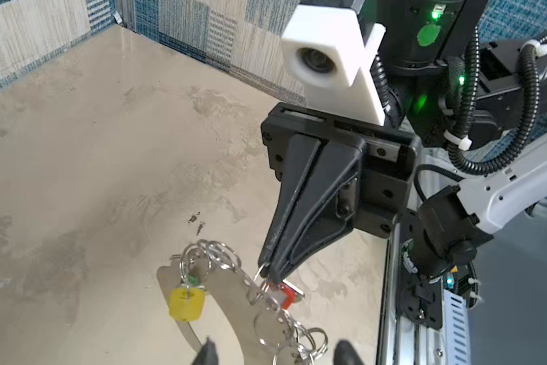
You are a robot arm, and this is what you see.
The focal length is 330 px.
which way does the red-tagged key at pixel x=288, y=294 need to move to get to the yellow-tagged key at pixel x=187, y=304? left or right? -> left
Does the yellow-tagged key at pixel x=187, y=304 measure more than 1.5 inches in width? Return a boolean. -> false
